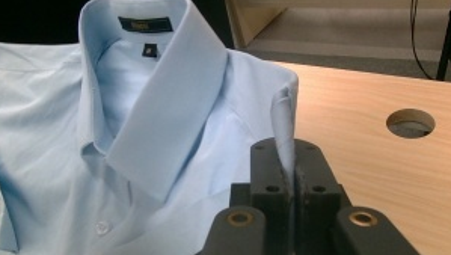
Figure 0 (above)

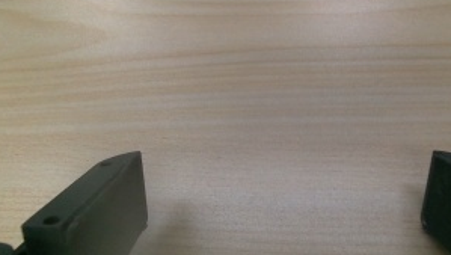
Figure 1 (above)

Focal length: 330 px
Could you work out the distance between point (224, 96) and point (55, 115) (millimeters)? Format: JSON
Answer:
{"result_mm": 69}
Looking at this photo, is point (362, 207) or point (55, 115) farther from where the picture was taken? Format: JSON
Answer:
{"result": "point (55, 115)"}
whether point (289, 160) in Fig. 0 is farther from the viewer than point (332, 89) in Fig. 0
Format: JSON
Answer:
{"result": false}
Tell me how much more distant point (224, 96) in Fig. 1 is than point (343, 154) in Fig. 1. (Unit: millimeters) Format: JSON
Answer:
{"result_mm": 20}
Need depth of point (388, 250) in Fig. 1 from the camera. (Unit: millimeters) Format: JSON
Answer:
{"result_mm": 92}
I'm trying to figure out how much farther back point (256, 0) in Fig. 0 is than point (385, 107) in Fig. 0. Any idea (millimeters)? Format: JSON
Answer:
{"result_mm": 1422}
